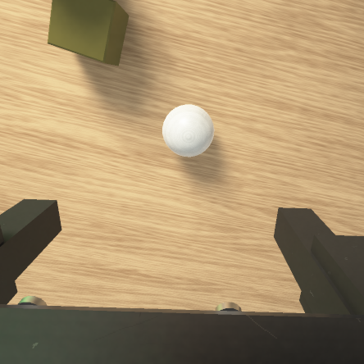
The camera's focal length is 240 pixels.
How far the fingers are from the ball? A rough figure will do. 6 in.
